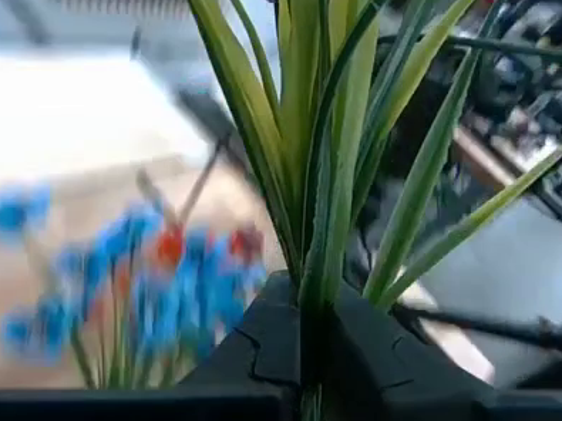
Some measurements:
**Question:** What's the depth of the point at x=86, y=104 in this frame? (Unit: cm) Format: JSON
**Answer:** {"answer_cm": 54.1}

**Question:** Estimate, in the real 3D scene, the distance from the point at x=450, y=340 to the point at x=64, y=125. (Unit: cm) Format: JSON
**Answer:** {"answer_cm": 69.3}

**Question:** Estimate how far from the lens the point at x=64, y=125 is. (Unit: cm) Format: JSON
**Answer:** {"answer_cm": 50.7}

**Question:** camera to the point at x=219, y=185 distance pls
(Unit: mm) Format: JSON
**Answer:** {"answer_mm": 777}

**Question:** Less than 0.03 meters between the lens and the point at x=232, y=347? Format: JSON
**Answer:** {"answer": false}

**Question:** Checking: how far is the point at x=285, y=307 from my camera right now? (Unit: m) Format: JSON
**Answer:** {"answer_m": 0.084}

